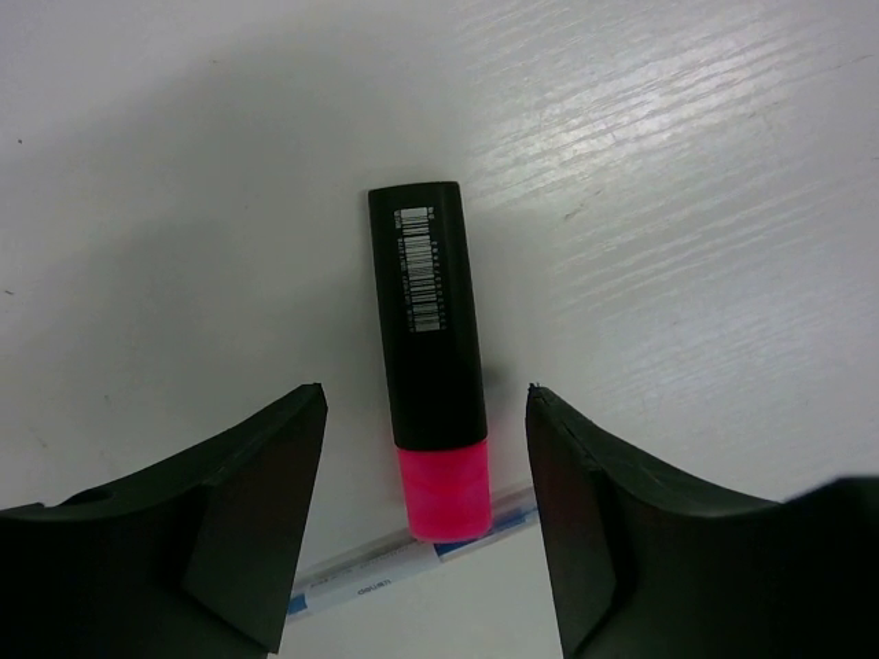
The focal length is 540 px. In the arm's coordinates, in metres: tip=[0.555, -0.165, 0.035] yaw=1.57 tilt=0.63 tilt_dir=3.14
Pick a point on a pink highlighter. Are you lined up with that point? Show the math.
Pink highlighter: pixel (429, 331)
Spot straight below the gripper: (420, 396)
Offset right in the picture ~ 0.003 m
Offset up in the picture ~ 0.018 m
Picture right, in the arm's axes = (cos(yaw), sin(yaw)) = (cos(1.57), sin(1.57)) = (0.001, 1.000)
Picture up, in the arm's axes = (-sin(yaw), cos(yaw)) = (-1.000, 0.001)
Move = offset right * picture right + offset up * picture up = 0.003 * (0.001, 1.000) + 0.018 * (-1.000, 0.001) = (-0.018, 0.003) m
Goal = tip + move = (0.555, -0.165) + (-0.018, 0.003) = (0.537, -0.162) m
Length of the move = sqrt((-0.018)**2 + 0.003**2) = 0.018 m
Lined up (within 0.02 m)? 0.018 < 0.02, so yes
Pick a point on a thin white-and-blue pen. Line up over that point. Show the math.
Thin white-and-blue pen: pixel (345, 581)
Spot straight below the gripper: (420, 396)
Offset right in the picture ~ -0.027 m
Offset up in the picture ~ -0.074 m
Picture right, in the arm's axes = (cos(yaw), sin(yaw)) = (cos(1.57), sin(1.57)) = (0.001, 1.000)
Picture up, in the arm's axes = (-sin(yaw), cos(yaw)) = (-1.000, 0.001)
Move = offset right * picture right + offset up * picture up = -0.027 * (0.001, 1.000) + (-0.074) * (-1.000, 0.001) = (0.074, -0.027) m
Goal = tip + move = (0.555, -0.165) + (0.074, -0.027) = (0.629, -0.192) m
Length of the move = sqrt(0.074**2 + (-0.027)**2) = 0.079 m
Lined up already (within 0.02 m)? 0.079 >= 0.02, so no
